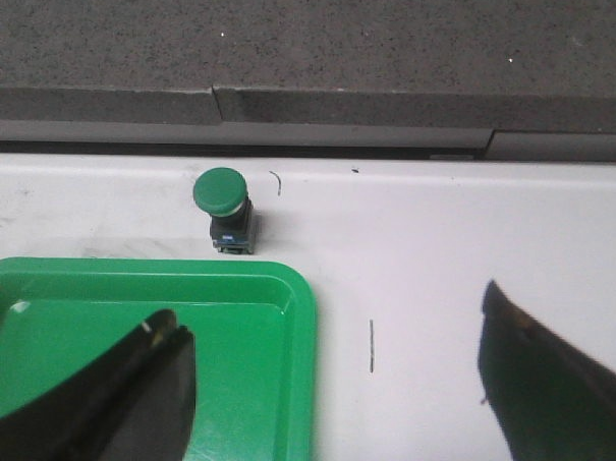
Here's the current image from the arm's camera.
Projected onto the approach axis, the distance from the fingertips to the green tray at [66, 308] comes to 0.234 metres.
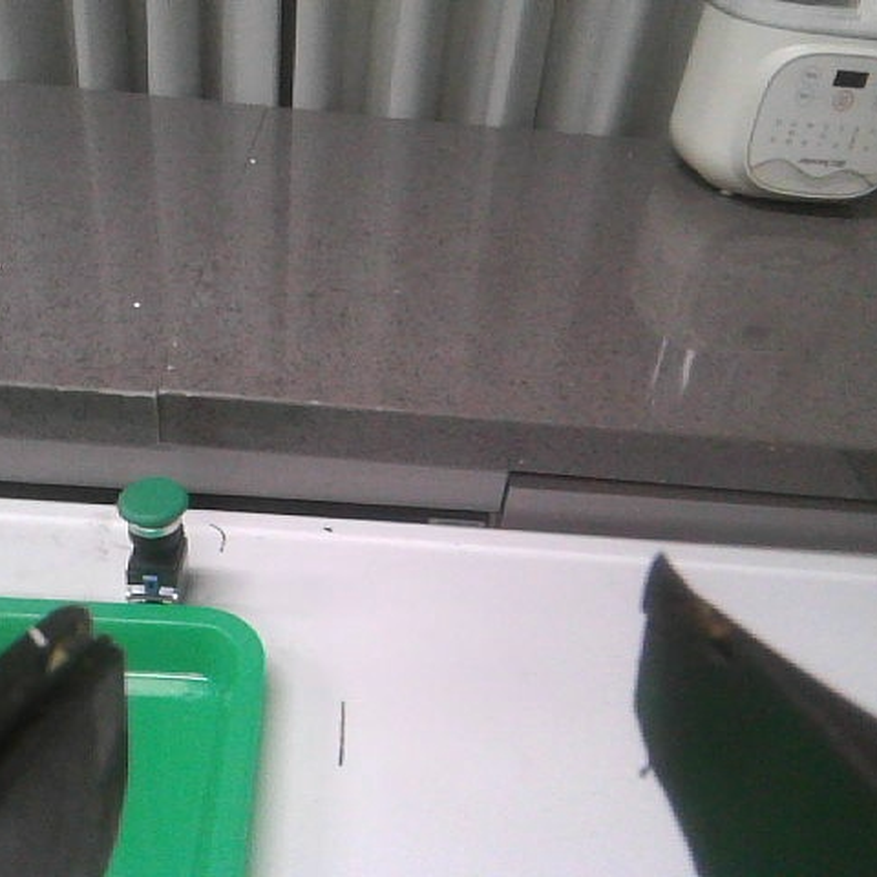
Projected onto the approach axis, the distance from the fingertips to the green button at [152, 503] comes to 0.344 metres.
